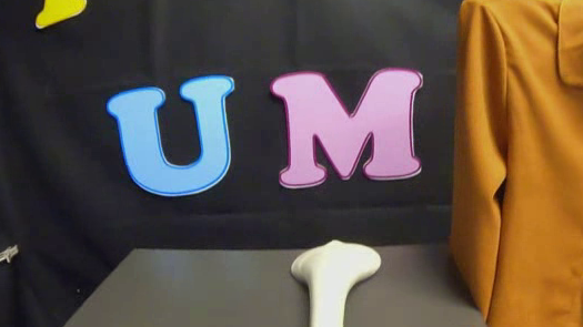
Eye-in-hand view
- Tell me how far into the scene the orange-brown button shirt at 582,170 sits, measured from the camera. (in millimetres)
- 303 millimetres
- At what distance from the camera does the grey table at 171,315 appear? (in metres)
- 0.411 metres
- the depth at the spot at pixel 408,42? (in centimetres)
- 80.4 centimetres
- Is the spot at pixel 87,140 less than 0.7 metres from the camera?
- No
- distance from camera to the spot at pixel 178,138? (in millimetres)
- 856 millimetres
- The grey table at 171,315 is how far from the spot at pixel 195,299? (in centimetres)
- 4.6 centimetres
